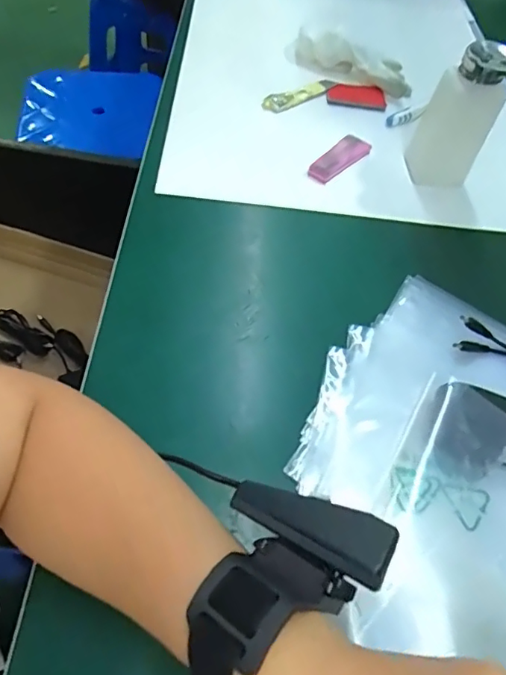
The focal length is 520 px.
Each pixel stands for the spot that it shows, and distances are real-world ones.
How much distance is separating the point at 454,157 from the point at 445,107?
0.056 metres

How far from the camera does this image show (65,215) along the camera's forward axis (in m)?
0.724

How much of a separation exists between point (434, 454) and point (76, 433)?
9.34 inches

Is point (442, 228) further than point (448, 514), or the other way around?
point (442, 228)

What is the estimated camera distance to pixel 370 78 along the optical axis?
0.640m

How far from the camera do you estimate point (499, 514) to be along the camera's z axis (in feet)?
1.162

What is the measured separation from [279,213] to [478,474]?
0.286 metres

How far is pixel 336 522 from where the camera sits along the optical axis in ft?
0.783

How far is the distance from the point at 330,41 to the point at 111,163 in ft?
1.033

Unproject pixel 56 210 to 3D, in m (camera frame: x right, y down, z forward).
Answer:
(-0.283, -0.183, 0.717)

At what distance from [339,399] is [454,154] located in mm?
308

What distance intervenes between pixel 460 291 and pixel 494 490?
0.239 metres

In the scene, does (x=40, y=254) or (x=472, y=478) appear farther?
(x=40, y=254)

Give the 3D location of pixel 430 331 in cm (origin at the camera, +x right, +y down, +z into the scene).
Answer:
(14.5, -0.6, 44.1)

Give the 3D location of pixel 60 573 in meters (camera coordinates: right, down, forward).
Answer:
(-0.096, 0.117, 0.262)

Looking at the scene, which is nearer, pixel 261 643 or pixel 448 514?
pixel 261 643

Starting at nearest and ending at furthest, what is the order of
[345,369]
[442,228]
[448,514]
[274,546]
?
[274,546], [448,514], [345,369], [442,228]

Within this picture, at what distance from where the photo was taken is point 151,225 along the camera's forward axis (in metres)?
0.510

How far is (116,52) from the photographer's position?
4.948ft

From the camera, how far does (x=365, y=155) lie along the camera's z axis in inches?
21.95

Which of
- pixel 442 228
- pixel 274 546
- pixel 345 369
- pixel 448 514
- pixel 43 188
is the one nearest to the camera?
pixel 274 546

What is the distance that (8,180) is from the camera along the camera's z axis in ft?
2.228

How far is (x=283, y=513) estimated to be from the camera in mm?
242
